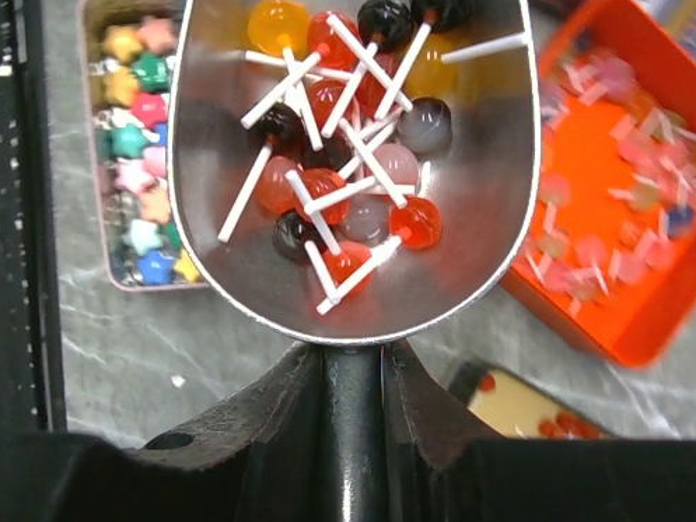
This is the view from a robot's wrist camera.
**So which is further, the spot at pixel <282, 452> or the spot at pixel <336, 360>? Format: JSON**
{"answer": "spot at pixel <336, 360>"}

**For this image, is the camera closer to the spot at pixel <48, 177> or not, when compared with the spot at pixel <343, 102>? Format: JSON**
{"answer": false}

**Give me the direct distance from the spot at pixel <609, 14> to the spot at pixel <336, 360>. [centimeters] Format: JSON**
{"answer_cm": 34.9}

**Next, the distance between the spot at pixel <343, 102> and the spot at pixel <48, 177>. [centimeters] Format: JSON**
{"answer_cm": 29.6}

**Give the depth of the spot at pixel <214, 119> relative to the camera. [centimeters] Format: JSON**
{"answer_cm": 12.8}

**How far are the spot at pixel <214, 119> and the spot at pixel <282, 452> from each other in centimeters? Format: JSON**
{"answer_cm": 8.2}

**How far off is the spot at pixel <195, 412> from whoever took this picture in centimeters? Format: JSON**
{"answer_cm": 37.5}

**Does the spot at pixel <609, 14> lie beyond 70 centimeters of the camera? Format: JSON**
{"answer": false}

